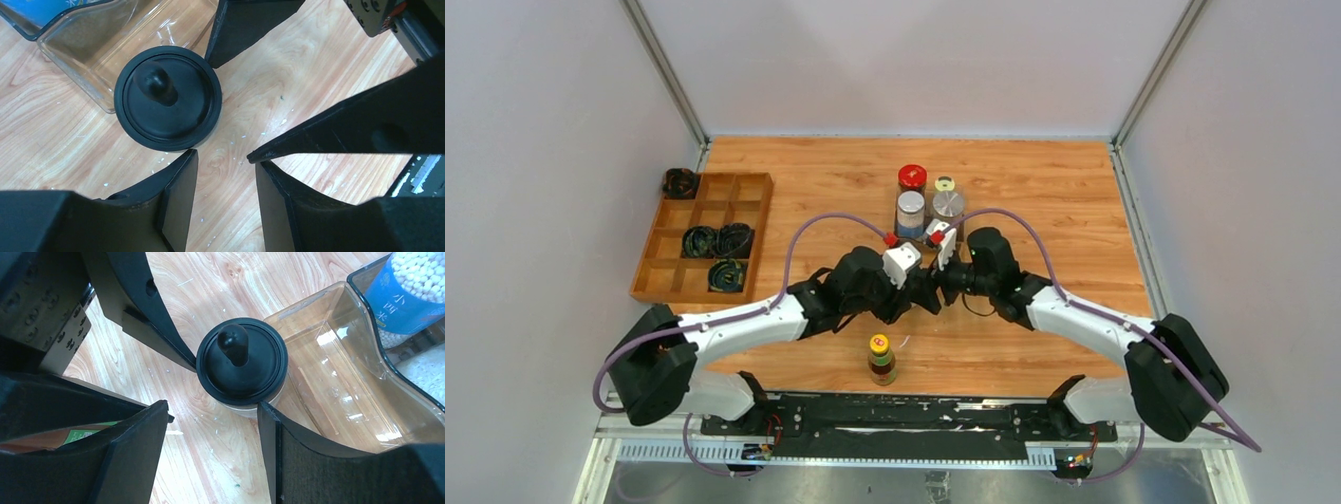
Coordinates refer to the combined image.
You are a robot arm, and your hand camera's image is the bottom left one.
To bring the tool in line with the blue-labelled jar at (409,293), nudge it right.
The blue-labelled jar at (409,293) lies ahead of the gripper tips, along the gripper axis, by 60 mm.
